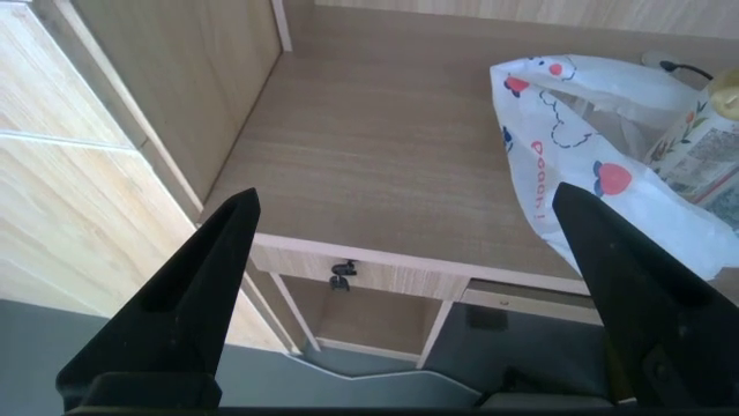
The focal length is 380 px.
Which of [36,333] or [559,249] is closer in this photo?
[559,249]

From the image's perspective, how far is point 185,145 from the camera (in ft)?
1.276

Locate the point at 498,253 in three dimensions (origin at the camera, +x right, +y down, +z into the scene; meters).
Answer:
(0.142, 0.042, 0.406)

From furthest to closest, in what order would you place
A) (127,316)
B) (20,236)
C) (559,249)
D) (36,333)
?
(36,333), (20,236), (559,249), (127,316)

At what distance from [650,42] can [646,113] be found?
0.887 feet

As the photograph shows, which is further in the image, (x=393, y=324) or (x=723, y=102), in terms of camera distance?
(x=393, y=324)

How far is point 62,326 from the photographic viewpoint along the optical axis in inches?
44.42

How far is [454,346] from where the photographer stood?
104.1 centimetres

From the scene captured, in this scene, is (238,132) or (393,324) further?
(393,324)

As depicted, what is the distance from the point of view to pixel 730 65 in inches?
23.37

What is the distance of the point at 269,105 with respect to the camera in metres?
0.528

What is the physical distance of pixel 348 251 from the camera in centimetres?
41.6

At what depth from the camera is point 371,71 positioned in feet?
1.872

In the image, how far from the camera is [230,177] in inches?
18.14

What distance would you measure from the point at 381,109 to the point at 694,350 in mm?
487

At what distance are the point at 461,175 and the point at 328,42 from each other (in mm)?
328

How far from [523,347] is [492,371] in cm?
11.6

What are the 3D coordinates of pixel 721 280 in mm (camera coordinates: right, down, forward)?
(379, 70, 398)

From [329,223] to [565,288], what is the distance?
27.0 centimetres

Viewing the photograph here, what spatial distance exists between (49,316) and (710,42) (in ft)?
5.728

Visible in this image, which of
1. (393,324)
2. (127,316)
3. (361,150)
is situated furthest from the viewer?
(393,324)

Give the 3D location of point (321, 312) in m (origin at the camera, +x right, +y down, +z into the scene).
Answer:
(-0.115, 0.247, 0.952)

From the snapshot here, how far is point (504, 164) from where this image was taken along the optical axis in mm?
474
